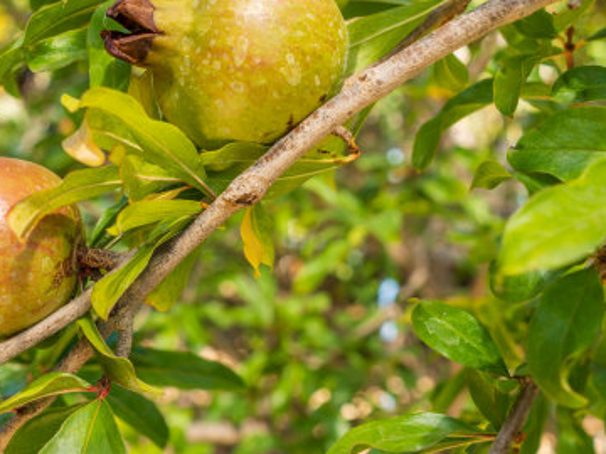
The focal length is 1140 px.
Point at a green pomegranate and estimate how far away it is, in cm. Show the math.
Position in the image: (236, 49)
Edges: (108, 51), (345, 47)
Size in the image = sqrt((345 - 108)**2 + (51 - 47)**2) = 237 px
True size ~ 7.8 cm
Depth = focal length * true size / size in the image = 1140 * 7.8 / 237 = 37.5 cm
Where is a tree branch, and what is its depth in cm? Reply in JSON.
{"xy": [386, 83], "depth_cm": 36.8}
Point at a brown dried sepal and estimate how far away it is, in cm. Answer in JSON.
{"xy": [135, 26], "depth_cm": 37.6}
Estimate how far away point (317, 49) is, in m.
0.374
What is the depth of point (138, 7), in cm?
37.5
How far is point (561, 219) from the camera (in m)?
0.298
